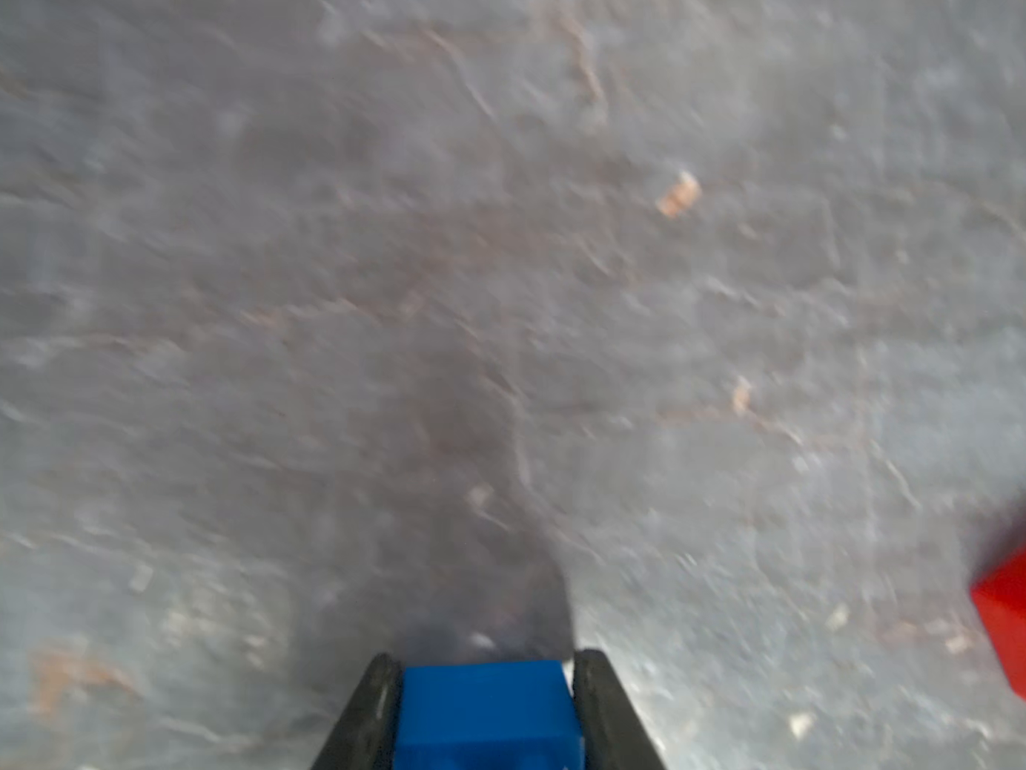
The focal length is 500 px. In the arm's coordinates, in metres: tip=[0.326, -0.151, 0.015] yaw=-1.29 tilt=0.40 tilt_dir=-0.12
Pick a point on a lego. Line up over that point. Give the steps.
Lego: pixel (489, 748)
Spot straight below the gripper: (481, 686)
Offset right in the image ≈ -0.002 m
Offset up in the image ≈ 0.005 m, ignoring height (the point only appears below the landing spot because of the viewpoint)
Image right, in the arm's axes = (cos(yaw), sin(yaw)) = (cos(-1.29), sin(-1.29)) = (0.277, -0.961)
Image up, in the arm's axes = (-sin(yaw), cos(yaw)) = (0.961, 0.277)
Move = offset right * image right + offset up * image up = -0.002 * (0.277, -0.961) + 0.005 * (0.961, 0.277) = (0.004, 0.003) m
New position = tip + move = (0.326, -0.151) + (0.004, 0.003) = (0.330, -0.148) m
Distance to move = sqrt(0.004^2 + 0.003^2) = 0.005 m
Lined up before moving (within 0.02 m)? 0.005 < 0.02, so yes
